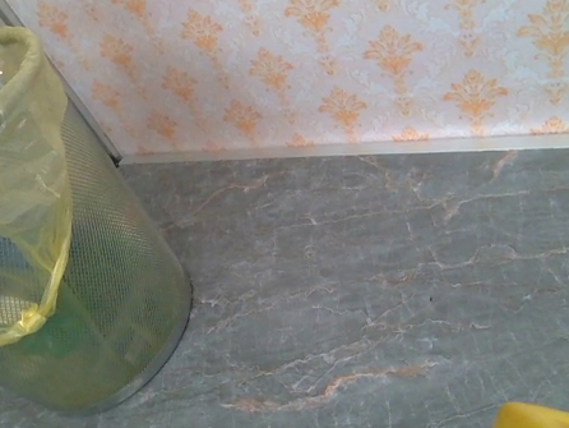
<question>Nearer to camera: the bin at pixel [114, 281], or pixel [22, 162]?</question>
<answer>pixel [22, 162]</answer>
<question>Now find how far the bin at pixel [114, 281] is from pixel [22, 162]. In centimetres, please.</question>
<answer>12.4</answer>
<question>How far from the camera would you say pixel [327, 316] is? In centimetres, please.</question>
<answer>45.4</answer>
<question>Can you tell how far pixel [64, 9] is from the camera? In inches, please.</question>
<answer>24.8</answer>
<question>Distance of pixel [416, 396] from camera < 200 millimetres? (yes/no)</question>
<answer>no</answer>
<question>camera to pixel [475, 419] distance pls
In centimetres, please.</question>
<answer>35.3</answer>
